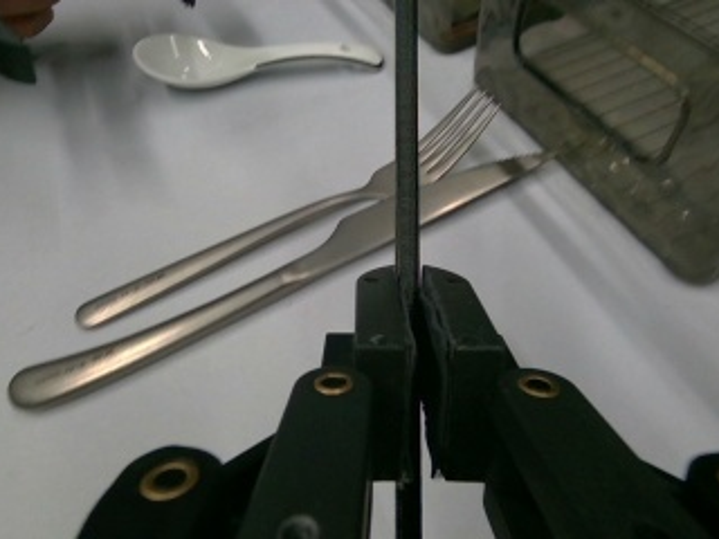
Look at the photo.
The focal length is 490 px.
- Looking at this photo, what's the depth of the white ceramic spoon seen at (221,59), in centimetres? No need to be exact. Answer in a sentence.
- The distance from the camera to the white ceramic spoon seen at (221,59) is 28 centimetres.
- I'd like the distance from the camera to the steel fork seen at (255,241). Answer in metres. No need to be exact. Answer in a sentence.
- Along the camera's viewing axis, the steel fork seen at (255,241) is 0.20 metres out.
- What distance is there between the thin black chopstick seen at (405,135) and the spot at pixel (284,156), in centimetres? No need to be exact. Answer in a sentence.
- The direct distance between the thin black chopstick seen at (405,135) and the spot at pixel (284,156) works out to 14 centimetres.
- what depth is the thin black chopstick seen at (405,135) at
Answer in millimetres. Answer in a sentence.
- In this image, the depth of the thin black chopstick seen at (405,135) is roughly 109 millimetres.
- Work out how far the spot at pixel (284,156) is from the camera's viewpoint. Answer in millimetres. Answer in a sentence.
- From the lens, the spot at pixel (284,156) is about 239 millimetres away.
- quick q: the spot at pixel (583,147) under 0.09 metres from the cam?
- no
